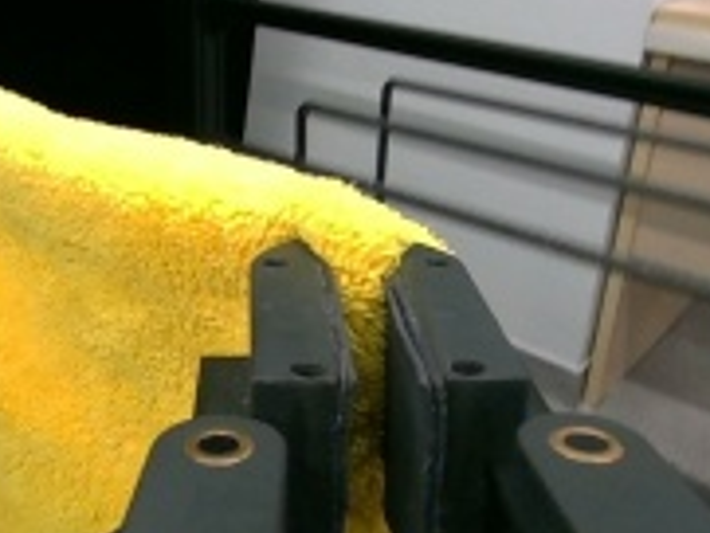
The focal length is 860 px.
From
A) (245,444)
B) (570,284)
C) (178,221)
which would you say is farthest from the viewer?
(570,284)

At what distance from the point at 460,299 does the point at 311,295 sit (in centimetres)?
1.6

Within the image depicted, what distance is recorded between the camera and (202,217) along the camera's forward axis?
0.394ft

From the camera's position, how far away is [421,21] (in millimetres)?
1589

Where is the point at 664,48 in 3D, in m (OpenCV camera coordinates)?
(0.471, -0.335, 1.350)

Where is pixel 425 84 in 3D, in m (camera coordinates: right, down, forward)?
(0.128, -0.343, 1.615)

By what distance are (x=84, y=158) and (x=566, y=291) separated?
1.513m

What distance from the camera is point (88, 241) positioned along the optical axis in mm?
147

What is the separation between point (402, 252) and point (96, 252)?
0.209ft

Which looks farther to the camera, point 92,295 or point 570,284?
point 570,284

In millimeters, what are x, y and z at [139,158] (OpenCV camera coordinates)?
(-36, -18, 138)

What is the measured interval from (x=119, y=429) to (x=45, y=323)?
0.094 ft

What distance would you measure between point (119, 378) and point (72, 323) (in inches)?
0.67

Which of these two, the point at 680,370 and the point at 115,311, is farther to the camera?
the point at 680,370

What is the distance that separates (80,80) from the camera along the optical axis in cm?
156.8

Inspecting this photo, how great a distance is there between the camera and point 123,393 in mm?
148

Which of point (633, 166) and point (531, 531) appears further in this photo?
point (633, 166)

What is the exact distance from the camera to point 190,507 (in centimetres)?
6.1

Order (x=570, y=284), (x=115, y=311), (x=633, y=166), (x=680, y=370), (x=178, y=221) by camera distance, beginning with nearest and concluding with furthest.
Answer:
(x=178, y=221)
(x=115, y=311)
(x=633, y=166)
(x=570, y=284)
(x=680, y=370)

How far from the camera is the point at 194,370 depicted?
0.130 m

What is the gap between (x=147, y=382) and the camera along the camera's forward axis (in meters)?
0.142

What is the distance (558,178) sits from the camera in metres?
1.531
